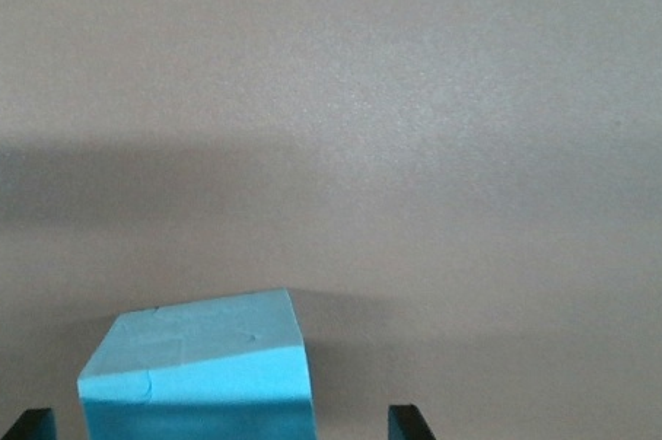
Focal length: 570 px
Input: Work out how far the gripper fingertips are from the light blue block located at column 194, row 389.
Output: Roughly 2.1cm.
